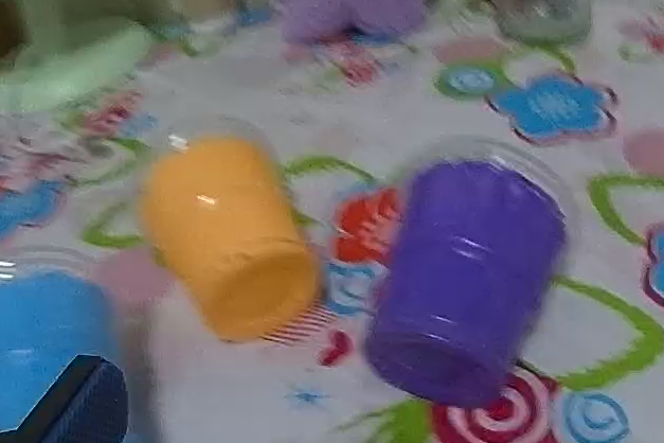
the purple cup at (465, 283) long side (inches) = 4
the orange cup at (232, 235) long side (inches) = 4
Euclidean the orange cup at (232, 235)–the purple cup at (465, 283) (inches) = 4
